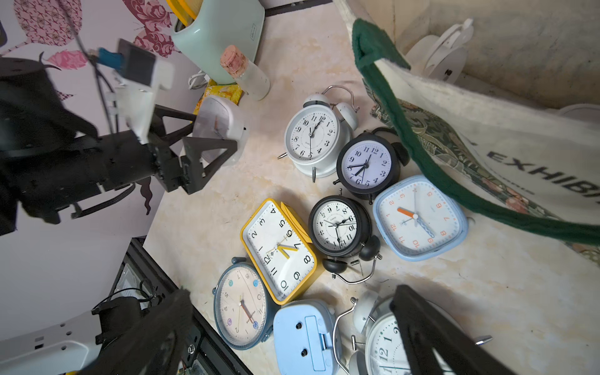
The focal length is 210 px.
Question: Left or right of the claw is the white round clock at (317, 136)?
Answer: Right.

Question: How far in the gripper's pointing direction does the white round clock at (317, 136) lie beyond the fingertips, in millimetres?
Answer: Close to 290 mm.

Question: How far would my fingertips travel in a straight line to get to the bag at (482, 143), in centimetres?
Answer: The bag at (482, 143) is 15.1 cm away.

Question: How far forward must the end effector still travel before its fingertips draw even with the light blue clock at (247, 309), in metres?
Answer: About 0.167 m along the axis.

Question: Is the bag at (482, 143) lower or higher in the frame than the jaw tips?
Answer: In the frame, the bag at (482, 143) appears higher than the jaw tips.

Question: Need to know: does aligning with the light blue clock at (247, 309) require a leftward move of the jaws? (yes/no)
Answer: yes

